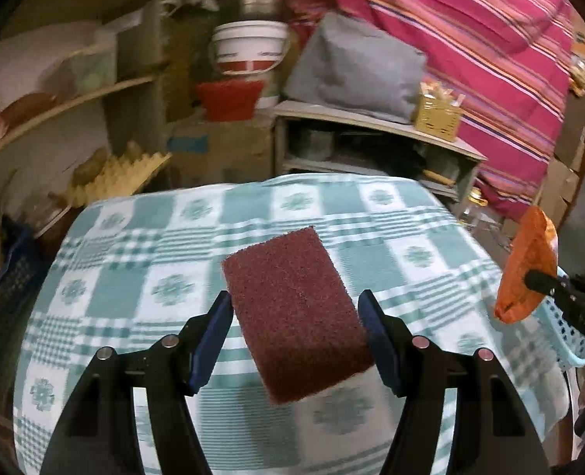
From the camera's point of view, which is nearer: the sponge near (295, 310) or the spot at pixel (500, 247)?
The sponge near (295, 310) is closer.

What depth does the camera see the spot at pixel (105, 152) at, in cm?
Maybe 59.1 cm.

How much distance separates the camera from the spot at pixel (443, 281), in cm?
Depth: 27.5 cm.

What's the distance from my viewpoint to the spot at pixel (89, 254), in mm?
I'd say 269 mm.

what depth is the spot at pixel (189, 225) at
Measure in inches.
Its depth is about 13.2 in.

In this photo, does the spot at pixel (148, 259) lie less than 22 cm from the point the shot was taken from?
No

